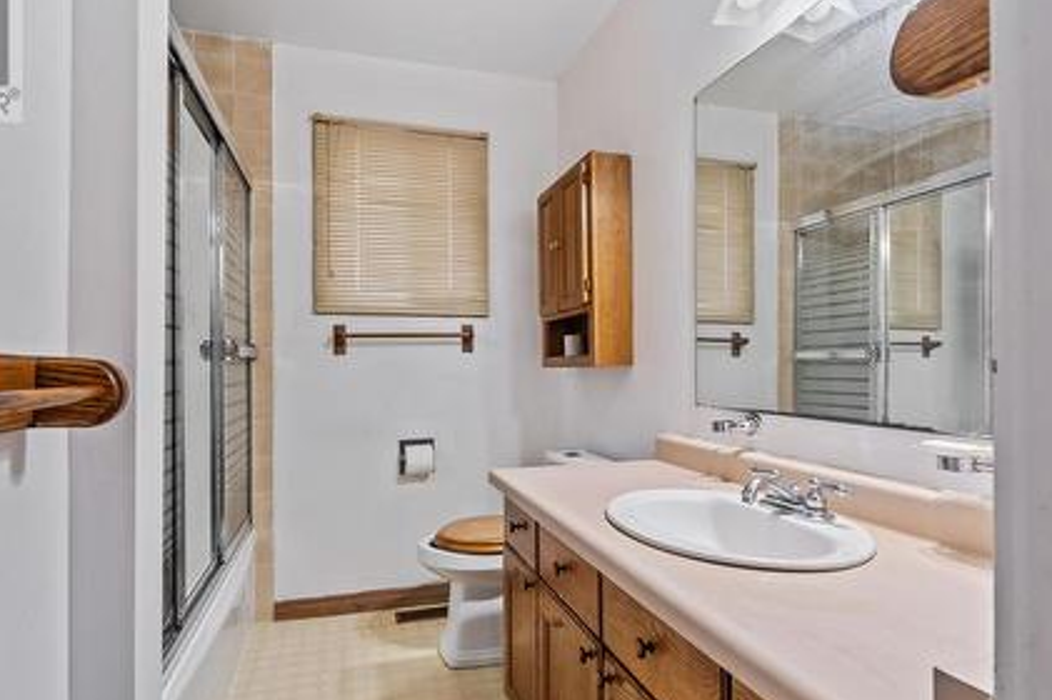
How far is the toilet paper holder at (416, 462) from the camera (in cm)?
255.5
